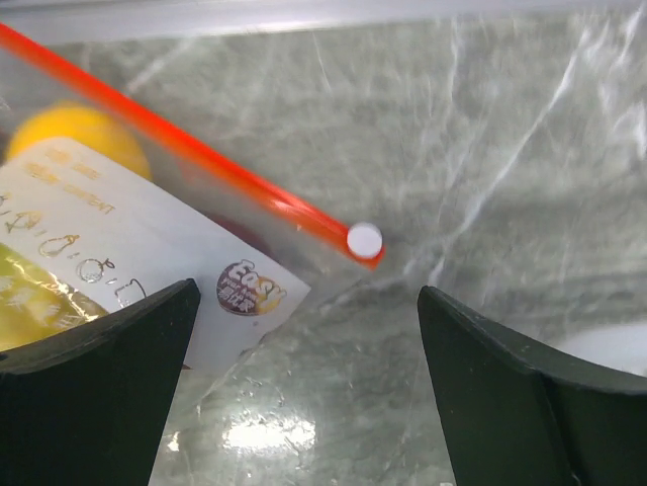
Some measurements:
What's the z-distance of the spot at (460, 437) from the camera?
10.4 centimetres.
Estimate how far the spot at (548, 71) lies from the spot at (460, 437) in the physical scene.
21.9 centimetres.
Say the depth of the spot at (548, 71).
22.9 centimetres.
